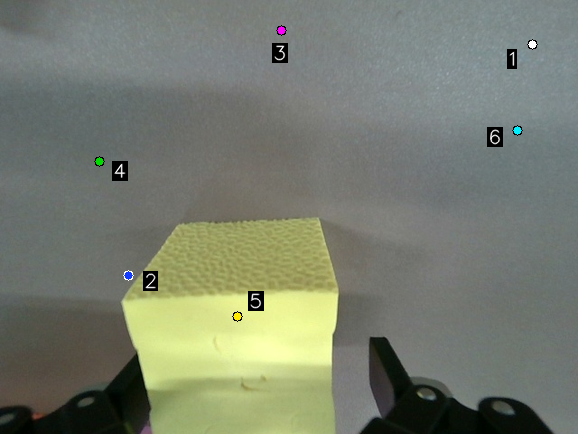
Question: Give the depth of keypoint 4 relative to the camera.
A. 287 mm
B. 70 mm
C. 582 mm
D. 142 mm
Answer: D

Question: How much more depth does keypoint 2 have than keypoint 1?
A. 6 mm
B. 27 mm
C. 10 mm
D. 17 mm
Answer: B

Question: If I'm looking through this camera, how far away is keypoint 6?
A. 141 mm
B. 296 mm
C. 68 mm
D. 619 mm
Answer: A

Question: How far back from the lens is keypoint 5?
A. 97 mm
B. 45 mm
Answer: A

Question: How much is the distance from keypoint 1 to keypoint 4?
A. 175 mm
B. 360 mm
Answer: A

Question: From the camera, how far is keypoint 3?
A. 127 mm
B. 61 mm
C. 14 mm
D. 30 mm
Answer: A

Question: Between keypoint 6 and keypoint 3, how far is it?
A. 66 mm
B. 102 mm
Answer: B

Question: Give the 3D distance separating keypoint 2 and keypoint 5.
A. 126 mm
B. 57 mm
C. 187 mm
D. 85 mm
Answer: D

